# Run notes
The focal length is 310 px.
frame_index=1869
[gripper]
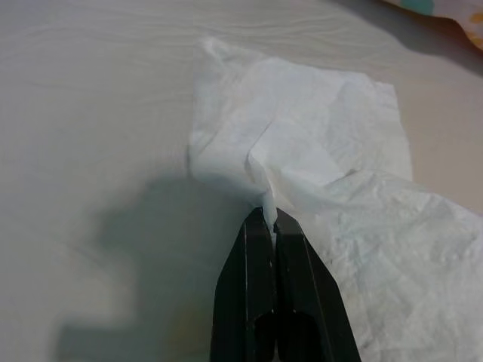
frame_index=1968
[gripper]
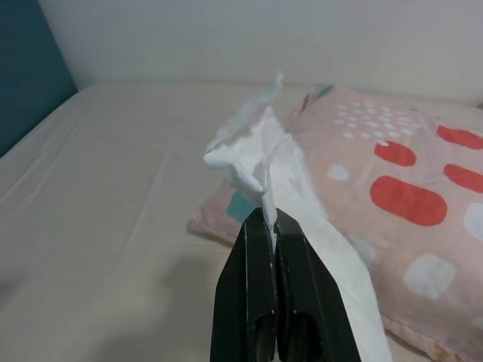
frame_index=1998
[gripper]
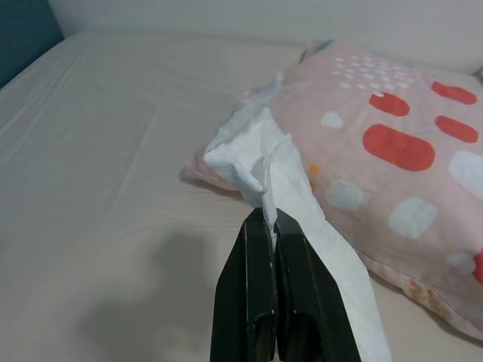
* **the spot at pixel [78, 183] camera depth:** 51.9 cm
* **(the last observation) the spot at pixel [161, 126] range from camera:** 60.1 cm
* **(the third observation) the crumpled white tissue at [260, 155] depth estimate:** 12.6 cm
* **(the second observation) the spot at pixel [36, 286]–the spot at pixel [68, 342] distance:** 12.0 cm
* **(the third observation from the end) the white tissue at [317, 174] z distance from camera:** 11.1 cm
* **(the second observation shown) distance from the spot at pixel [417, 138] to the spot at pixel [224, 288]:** 41.2 cm
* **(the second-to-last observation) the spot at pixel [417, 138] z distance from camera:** 40.4 cm
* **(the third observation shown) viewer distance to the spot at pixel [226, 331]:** 6.3 cm
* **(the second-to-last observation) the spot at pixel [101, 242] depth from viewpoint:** 50.6 cm
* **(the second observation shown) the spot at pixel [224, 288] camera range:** 7.2 cm
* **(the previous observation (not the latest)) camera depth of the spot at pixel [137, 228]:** 51.7 cm
